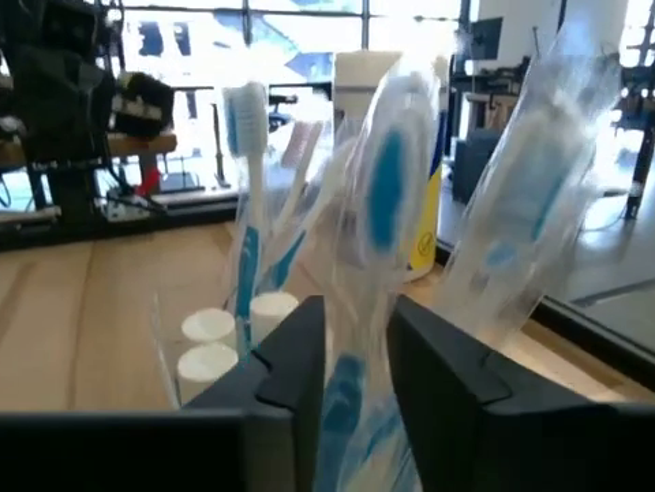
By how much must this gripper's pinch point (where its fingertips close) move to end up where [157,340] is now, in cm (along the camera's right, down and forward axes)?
(-14.5, 5.8, 24.2)

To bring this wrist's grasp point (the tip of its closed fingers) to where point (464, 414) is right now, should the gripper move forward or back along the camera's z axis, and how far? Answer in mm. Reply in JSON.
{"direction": "back", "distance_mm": 44}

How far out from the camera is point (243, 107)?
0.583 ft

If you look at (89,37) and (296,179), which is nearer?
(296,179)

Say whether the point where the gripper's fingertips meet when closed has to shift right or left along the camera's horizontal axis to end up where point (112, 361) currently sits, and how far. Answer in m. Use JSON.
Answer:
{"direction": "left", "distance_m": 0.170}

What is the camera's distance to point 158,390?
0.982ft

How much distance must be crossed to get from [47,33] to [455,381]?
0.416 metres

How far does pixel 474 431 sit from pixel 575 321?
327 mm

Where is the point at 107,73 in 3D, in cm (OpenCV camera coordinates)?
(-19.3, -15.1, 38.1)

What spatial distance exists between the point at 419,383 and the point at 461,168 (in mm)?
3664

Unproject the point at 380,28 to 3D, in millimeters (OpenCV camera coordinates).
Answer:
(538, -2232, 4513)

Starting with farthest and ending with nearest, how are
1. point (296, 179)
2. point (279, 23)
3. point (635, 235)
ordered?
point (279, 23) → point (635, 235) → point (296, 179)

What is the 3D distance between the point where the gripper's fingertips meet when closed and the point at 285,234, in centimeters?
11.9

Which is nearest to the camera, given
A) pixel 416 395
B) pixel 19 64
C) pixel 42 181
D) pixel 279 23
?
pixel 416 395

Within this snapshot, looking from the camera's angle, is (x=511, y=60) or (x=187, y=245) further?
(x=511, y=60)

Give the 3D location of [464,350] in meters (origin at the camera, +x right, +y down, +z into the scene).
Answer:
(0.023, 0.018, 0.076)

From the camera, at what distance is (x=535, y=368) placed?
31.3 cm

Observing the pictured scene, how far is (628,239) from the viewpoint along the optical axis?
9.435ft

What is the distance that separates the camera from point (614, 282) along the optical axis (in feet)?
7.706

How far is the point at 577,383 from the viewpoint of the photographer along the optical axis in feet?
0.977

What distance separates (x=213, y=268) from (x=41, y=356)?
0.184 meters

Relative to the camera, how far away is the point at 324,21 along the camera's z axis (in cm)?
440.8

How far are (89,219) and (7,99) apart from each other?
198mm

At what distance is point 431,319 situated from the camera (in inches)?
3.54

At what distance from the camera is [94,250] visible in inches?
20.39

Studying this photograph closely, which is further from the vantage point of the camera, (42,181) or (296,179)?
(42,181)

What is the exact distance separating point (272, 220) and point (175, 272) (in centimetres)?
28.9
